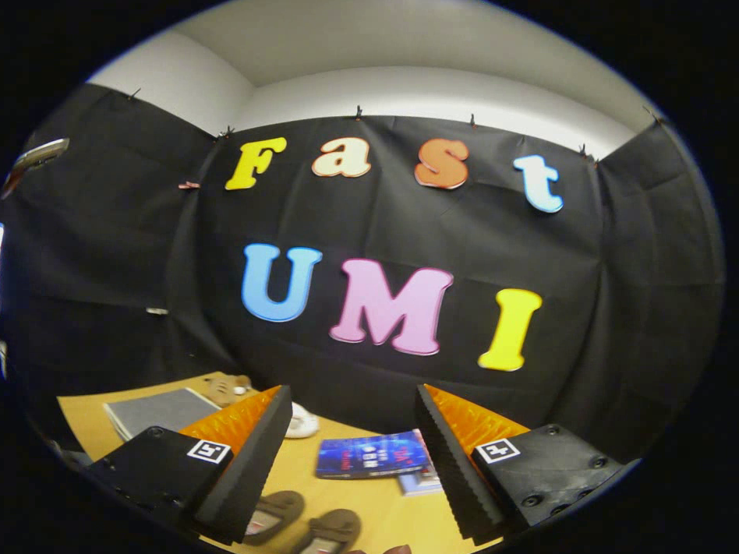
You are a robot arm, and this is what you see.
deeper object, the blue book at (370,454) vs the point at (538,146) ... The point at (538,146).
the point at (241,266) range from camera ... 98.1 cm.
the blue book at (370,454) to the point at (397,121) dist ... 133.5 cm.
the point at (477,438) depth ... 7.5 cm.
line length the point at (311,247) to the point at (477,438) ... 90.0 cm.
